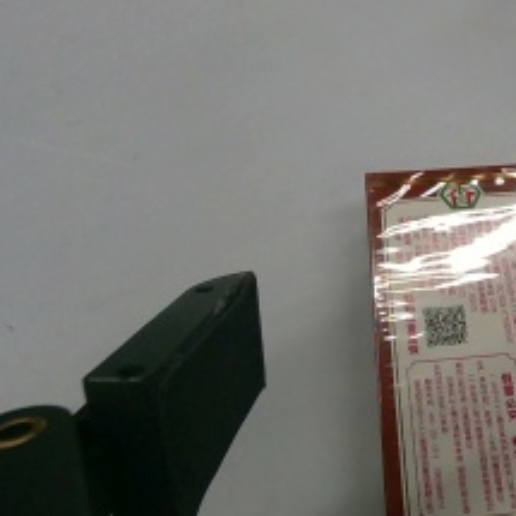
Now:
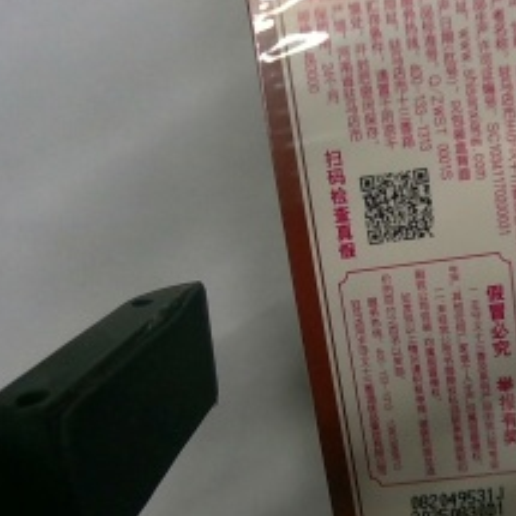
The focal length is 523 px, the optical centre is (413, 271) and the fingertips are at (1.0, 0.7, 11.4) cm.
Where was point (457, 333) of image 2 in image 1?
[483, 404]
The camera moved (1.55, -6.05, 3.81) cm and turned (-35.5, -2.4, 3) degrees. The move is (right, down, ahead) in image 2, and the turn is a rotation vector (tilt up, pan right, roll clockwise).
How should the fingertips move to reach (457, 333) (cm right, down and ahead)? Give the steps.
Match in image 1: (483, 404)
Lens distortion: small
Without the rotation = (483, 404) rotated by (35.5, 2.4, -3) degrees = (508, 63)
Parallax in y = 63 − 333 = -270 px
Pixels from centre = 63 − 271 = -208 px
Depth = (focal length × move down − pixels from centre × move ahead) ÷ parallax = (523 × (-6.05) − (-208) × 3.81) ÷ (-270) = (-3164.15 − (-792.48)) ÷ (-270) = -2371.67 ÷ (-270) = 8.8 cm
Right of the camera = (x − centre x) × depth ÷ focal length = (457 − 413) × 8.8 ÷ 523 = 0.7 cm
Down from the camera = (y − centre y) × depth ÷ focal length = (333 − 271) × 8.8 ÷ 523 = 1.0 cm
Offset = (right, down, depth) − fingertips = (0.7, 1.0, 8.8) − (1.0, 0.7, 11.4) = (-0.3, 0.3, -2.6) cm
Would the fingertips close on that exact spot? maybe
